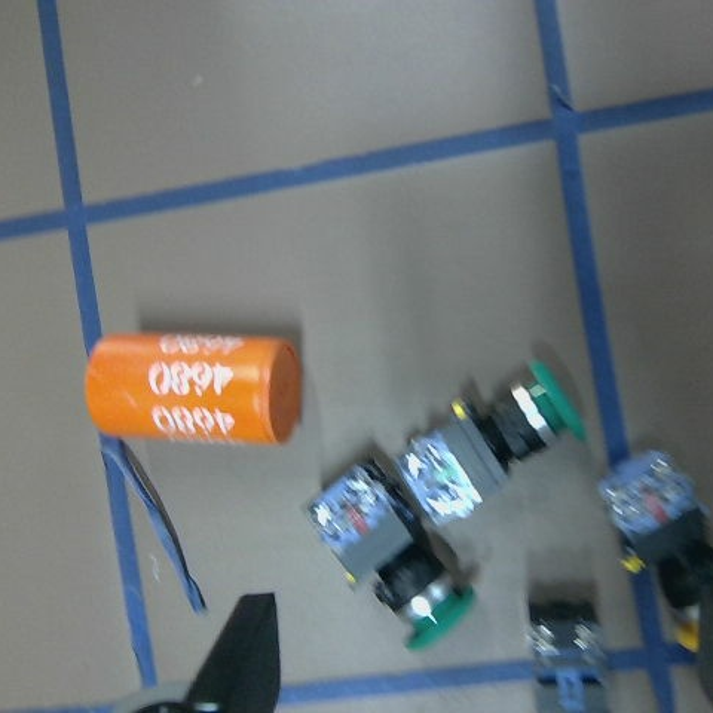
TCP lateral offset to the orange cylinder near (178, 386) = left 12 centimetres
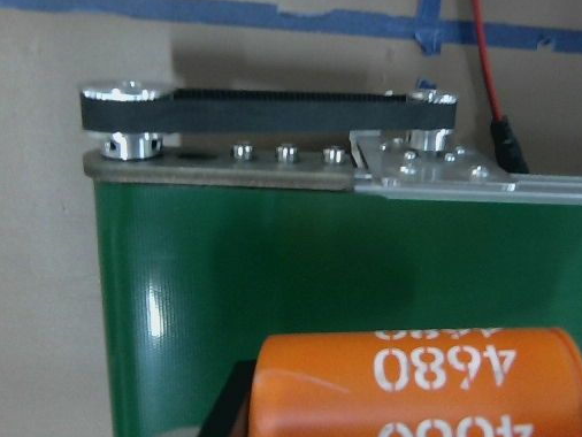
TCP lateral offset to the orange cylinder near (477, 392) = right 1 centimetre
